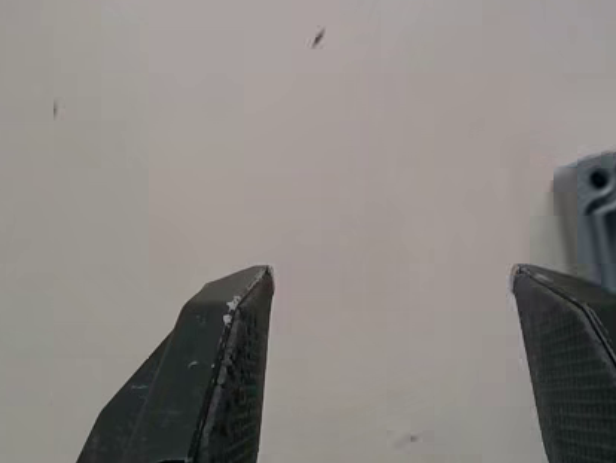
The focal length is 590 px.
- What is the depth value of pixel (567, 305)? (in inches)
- ~3.0 in
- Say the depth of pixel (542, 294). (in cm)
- ~8.8 cm
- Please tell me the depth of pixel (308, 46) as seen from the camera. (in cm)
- ~16.3 cm
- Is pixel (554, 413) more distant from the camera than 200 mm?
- No
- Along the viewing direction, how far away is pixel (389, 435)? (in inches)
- ~4.2 in
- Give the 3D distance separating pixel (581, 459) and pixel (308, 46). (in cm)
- ~12.7 cm
